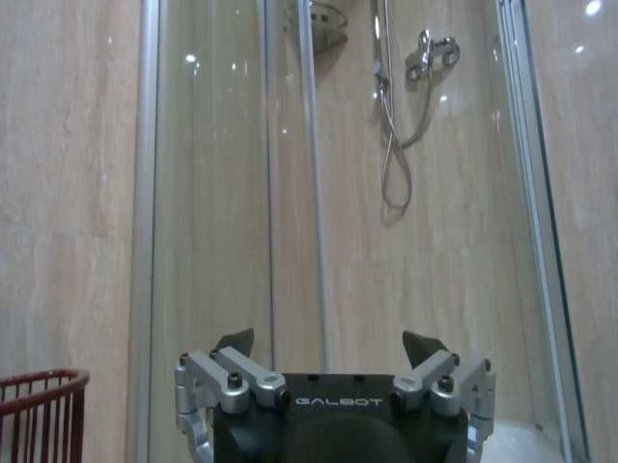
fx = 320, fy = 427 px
The distance from the camera to the point at (x=333, y=241) is 147.2 centimetres.
The picture puts the point at (x=58, y=66) at a depth of 68.3 centimetres.
Relative to the camera, the point at (x=90, y=186) sits at a depth of 70.8 centimetres.
The segment joining the point at (x=97, y=394) and the point at (x=58, y=66) has a length of 54.3 centimetres.
